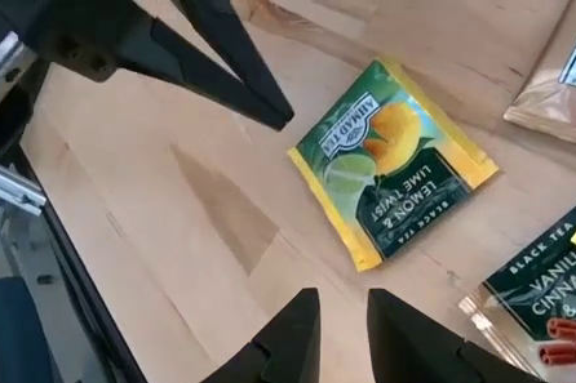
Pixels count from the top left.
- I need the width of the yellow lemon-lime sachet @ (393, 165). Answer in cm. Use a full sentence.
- In reality, the yellow lemon-lime sachet @ (393, 165) is 6.4 cm wide.
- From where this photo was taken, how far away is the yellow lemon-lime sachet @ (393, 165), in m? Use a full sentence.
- The camera is separated from the yellow lemon-lime sachet @ (393, 165) by 0.171 m.
